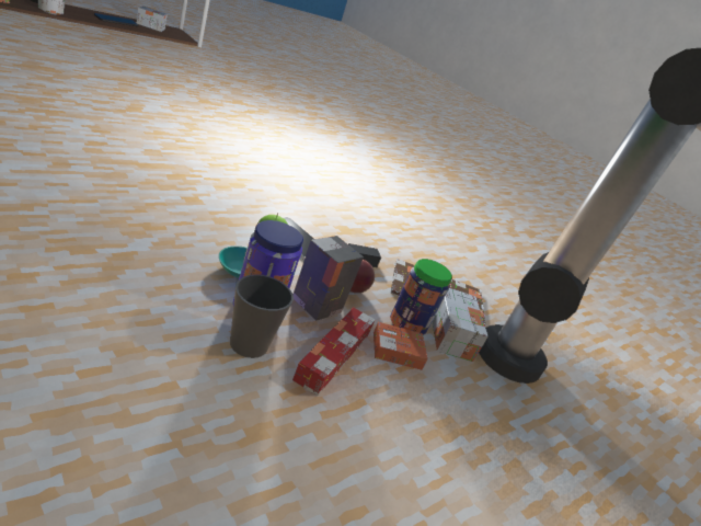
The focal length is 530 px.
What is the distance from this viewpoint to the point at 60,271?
815mm

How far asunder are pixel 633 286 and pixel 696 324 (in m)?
0.19

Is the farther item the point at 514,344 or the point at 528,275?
the point at 514,344

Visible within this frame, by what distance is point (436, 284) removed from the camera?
91.5 centimetres

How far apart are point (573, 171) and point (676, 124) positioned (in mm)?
2036

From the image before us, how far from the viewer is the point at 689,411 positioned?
107.4 centimetres

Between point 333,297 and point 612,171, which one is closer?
point 612,171

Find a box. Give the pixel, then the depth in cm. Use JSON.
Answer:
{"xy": [400, 345], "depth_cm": 89.4}

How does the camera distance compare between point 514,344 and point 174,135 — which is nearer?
point 514,344

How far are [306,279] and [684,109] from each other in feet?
2.02

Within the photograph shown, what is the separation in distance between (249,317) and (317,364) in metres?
0.12

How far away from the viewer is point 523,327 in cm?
94.1

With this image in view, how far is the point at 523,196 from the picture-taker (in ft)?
6.48

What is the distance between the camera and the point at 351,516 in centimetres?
62.4

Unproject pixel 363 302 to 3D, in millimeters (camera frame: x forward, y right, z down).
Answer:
(1017, 24, 77)

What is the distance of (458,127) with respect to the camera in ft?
8.59

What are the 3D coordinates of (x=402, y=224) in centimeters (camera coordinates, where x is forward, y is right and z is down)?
(139.5, 13.7, -10.3)

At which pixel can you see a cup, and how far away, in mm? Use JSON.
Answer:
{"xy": [254, 320], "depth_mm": 743}

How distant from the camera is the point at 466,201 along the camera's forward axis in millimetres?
1720
